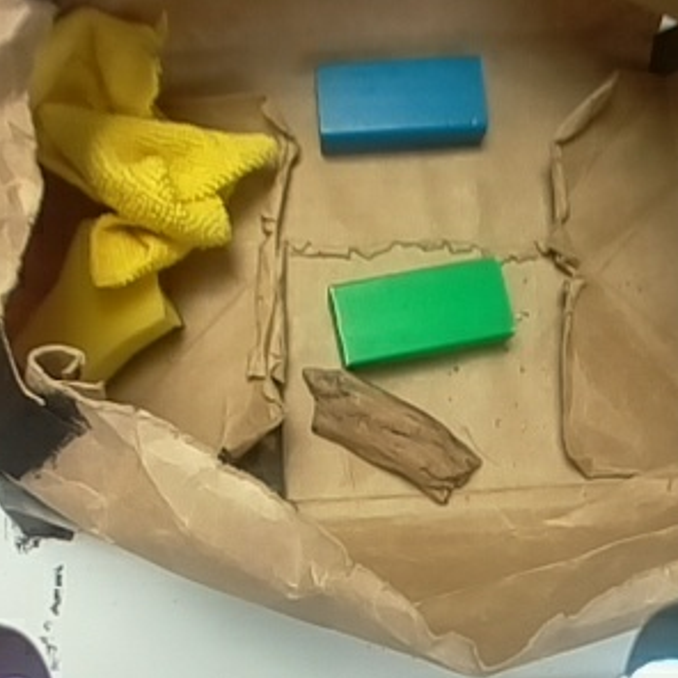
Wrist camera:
Width of the blue block at (x=392, y=101) please. (Unit: cm) Leave out the unit.
Answer:
3.4
Length of the blue block at (x=392, y=101), in cm? Leave out the unit.
Answer:
6.0
Camera distance of the blue block at (x=392, y=101), in cm? Leave out the unit.
Answer:
27.2
